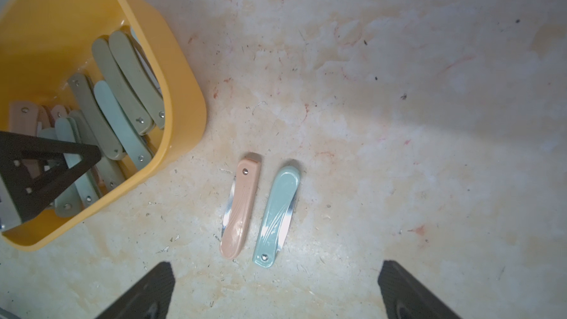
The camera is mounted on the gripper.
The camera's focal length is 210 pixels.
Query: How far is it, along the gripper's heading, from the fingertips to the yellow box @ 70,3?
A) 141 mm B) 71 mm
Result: A) 141 mm
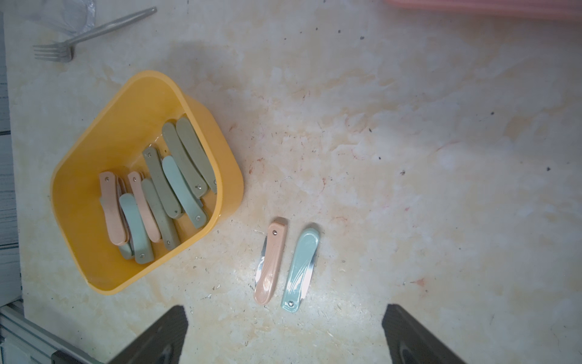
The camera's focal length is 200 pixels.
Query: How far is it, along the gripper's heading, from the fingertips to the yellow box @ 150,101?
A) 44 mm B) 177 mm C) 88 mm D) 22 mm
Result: B) 177 mm
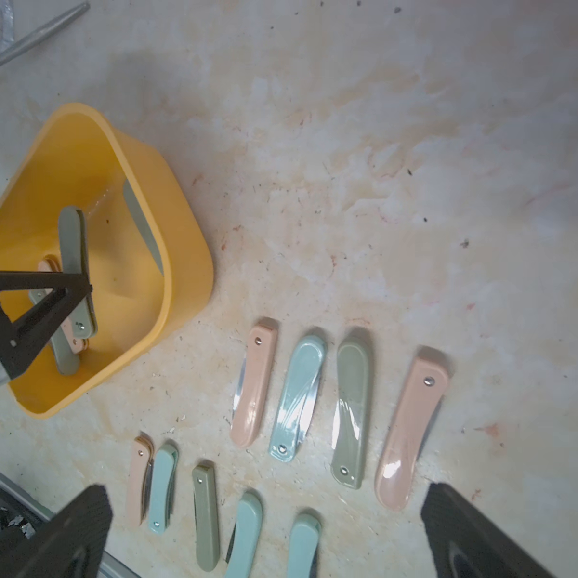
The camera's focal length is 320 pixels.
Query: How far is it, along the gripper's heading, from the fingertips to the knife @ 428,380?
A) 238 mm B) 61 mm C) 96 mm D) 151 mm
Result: C) 96 mm
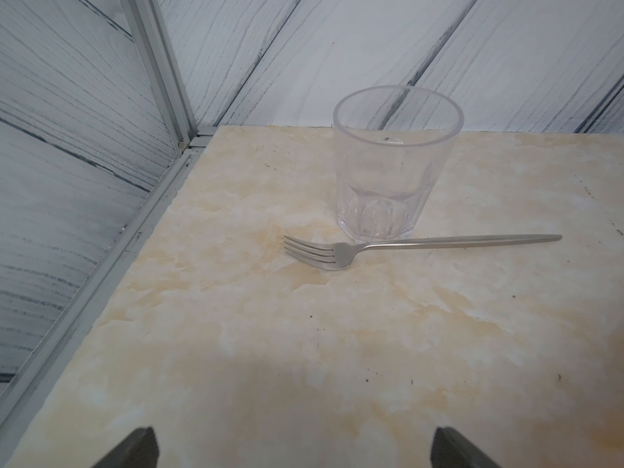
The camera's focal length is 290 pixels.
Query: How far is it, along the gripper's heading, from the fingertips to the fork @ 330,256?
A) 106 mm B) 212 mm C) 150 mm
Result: C) 150 mm
